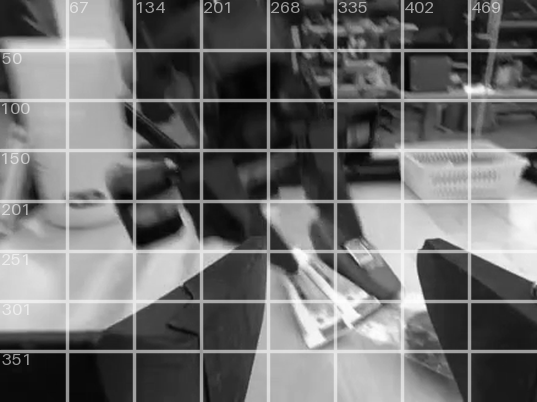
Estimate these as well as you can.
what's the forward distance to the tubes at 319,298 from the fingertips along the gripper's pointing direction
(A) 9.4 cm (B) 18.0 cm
(B)
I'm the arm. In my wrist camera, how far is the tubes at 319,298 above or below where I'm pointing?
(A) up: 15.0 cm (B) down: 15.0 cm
(B)
